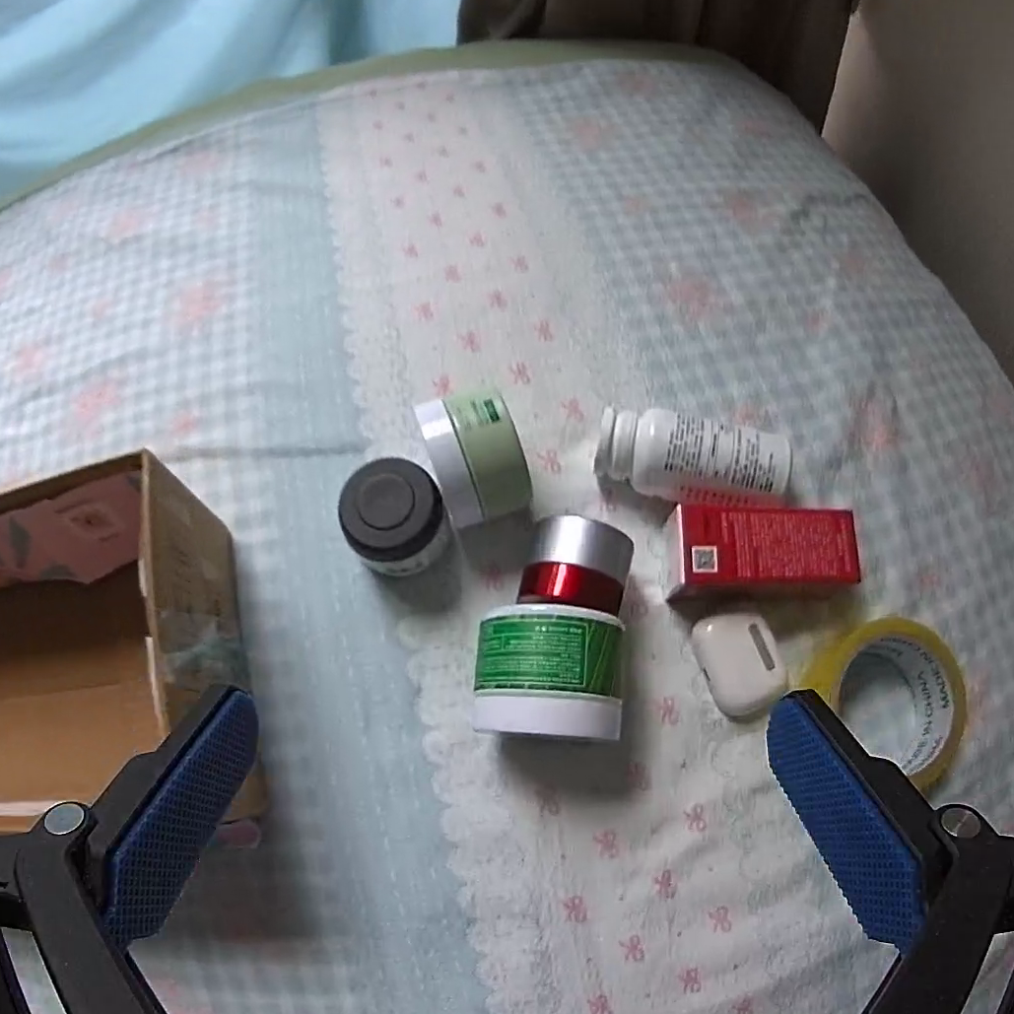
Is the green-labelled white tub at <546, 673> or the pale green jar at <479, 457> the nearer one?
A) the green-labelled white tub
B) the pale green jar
A)
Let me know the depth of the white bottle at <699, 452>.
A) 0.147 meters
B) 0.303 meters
B)
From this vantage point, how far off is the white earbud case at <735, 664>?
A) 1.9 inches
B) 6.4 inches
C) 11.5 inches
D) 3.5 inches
C)
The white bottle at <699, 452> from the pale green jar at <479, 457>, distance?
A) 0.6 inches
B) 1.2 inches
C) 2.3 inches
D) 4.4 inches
D)
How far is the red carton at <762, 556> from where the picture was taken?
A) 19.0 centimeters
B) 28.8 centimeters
B)
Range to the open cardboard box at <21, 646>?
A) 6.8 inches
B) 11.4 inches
B)
